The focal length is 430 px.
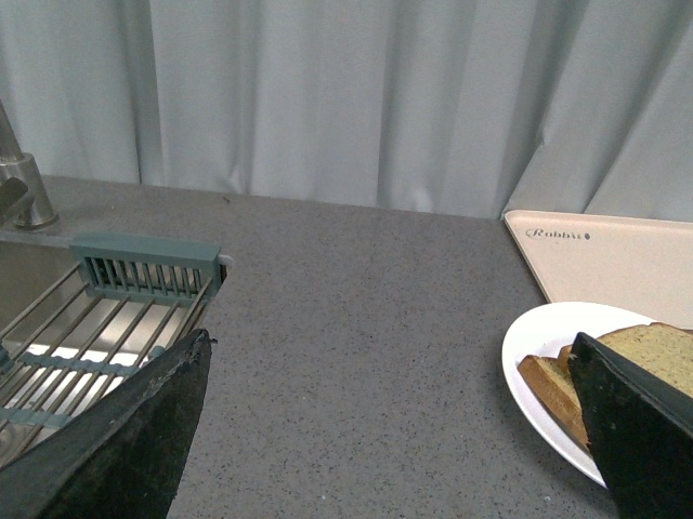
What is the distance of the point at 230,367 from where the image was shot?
0.404m

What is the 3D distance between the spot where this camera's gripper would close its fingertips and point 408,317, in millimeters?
384

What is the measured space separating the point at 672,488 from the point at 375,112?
0.604 metres

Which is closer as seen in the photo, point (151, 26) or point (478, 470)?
point (478, 470)

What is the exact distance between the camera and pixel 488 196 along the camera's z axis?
670 mm

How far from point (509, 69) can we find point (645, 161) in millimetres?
258

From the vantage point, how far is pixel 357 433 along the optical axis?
13.84 inches

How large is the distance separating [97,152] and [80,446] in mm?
755

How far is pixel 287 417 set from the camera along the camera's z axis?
0.360m

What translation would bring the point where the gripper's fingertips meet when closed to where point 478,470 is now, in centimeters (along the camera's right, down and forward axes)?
(9.2, 13.6, 22.8)

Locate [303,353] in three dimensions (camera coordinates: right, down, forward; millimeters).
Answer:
(-42, 86, 426)

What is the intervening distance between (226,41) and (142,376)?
61.8 cm

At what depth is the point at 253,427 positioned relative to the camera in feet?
1.149

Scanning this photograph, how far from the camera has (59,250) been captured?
58.9cm

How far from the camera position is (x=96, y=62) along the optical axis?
1.998ft

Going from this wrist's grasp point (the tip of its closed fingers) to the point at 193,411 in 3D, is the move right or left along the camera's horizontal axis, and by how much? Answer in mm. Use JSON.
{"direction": "left", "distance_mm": 41}

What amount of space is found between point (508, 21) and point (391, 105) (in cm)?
17.8

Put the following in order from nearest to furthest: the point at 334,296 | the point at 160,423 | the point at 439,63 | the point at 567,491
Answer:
1. the point at 160,423
2. the point at 567,491
3. the point at 334,296
4. the point at 439,63

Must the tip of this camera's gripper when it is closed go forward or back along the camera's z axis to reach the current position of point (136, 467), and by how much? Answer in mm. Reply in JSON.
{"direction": "back", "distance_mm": 31}

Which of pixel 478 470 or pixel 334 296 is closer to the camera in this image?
pixel 478 470

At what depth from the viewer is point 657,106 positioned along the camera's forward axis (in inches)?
22.78

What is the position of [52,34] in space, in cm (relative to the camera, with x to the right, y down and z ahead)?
(-40.5, -32.0, 59.1)

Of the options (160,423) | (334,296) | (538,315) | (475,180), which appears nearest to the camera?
(160,423)

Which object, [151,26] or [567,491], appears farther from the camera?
[151,26]

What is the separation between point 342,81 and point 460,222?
10.95 inches

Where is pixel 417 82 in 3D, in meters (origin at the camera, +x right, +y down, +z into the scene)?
(0.097, -0.251, 0.590)

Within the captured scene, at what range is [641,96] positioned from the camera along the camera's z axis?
579 millimetres
